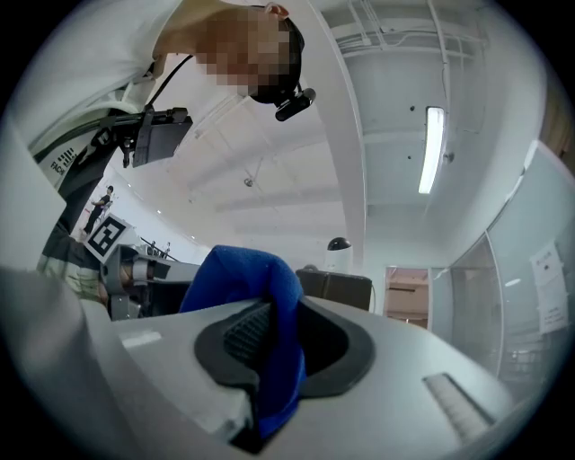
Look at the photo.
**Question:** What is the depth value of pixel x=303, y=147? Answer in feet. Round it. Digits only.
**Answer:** 8

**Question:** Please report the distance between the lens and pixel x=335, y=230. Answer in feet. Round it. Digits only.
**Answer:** 12

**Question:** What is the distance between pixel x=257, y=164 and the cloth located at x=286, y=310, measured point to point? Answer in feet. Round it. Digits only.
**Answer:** 10

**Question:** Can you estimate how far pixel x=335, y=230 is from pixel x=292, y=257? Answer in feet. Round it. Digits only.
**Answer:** 7

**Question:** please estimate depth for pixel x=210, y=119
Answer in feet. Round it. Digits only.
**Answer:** 7

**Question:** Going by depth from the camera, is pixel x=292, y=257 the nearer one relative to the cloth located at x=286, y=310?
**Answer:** No

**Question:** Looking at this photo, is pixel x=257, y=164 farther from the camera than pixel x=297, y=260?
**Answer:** No

